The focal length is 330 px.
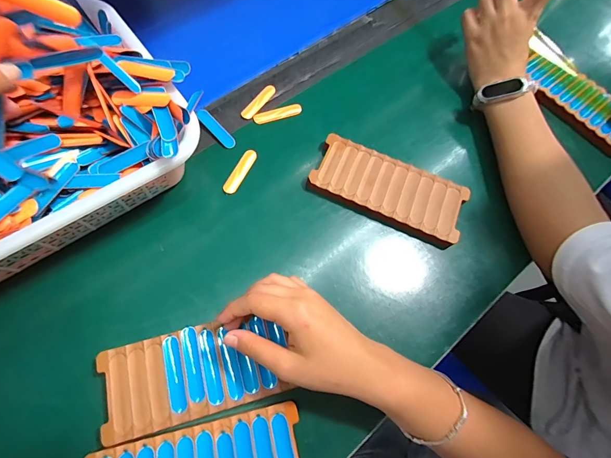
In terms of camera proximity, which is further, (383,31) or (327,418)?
(383,31)

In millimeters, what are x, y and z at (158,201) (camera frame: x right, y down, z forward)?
(-167, -31, 356)

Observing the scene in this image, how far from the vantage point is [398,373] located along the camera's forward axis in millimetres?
273

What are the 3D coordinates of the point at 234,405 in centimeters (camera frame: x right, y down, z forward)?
(-6.2, 15.3, 28.7)

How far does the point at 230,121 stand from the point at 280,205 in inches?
5.08

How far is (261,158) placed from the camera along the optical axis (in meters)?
0.390

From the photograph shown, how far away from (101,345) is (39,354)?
56mm

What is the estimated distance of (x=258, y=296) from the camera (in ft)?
0.865

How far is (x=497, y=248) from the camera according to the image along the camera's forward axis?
1.263 ft

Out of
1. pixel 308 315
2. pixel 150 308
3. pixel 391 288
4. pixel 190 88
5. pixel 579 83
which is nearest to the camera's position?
pixel 308 315

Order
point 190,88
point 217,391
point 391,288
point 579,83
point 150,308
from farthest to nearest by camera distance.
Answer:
point 190,88, point 579,83, point 391,288, point 150,308, point 217,391

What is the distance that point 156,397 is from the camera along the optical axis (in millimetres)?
282

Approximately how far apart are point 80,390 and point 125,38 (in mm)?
355

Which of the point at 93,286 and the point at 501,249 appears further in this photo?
the point at 501,249

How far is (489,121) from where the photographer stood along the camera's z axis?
1.391ft

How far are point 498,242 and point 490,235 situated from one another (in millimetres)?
11

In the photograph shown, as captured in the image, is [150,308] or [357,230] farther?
[357,230]

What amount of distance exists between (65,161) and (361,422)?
0.365 meters

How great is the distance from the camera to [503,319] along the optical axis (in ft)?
1.957

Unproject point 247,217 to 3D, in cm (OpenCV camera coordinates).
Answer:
(-6.6, -1.3, 36.3)

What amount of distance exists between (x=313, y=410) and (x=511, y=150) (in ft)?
1.188

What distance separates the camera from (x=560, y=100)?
458 millimetres

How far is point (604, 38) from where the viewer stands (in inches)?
25.20
